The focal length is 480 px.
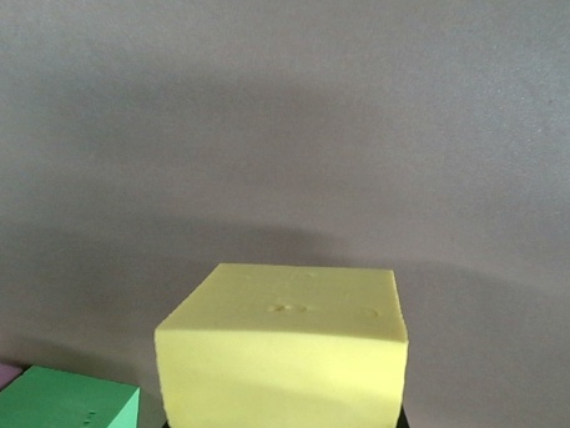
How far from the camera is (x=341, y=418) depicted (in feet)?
0.38

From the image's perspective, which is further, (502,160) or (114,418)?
(114,418)

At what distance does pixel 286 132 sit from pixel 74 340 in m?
0.15

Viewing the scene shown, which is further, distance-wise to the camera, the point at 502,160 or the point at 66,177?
the point at 66,177

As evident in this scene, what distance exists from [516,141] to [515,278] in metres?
0.06

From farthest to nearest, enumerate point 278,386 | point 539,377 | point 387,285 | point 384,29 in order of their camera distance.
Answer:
point 539,377
point 384,29
point 387,285
point 278,386

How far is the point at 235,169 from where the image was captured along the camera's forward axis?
0.740ft

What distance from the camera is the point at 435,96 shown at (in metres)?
0.21

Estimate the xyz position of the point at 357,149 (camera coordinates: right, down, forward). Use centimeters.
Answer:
(3.3, -2.9, 21.6)

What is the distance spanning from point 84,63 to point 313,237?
0.426ft

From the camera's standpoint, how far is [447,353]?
230mm

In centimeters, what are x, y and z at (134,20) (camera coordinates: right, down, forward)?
(-6.5, -8.4, 21.9)

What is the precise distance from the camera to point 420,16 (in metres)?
0.20

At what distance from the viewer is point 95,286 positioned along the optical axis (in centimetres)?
24.7

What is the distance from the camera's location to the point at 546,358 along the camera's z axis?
0.22m

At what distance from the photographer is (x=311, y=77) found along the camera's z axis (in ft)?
0.70

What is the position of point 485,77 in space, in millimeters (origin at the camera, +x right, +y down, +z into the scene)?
(85, -58, 201)

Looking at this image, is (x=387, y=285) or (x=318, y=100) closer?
(x=387, y=285)

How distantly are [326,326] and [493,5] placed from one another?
6.12 inches

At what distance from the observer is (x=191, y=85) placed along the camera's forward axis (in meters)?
0.22

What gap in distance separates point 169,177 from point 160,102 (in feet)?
0.11

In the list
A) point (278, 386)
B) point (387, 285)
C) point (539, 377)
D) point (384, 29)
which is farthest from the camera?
point (539, 377)

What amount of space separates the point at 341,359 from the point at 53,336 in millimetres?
198
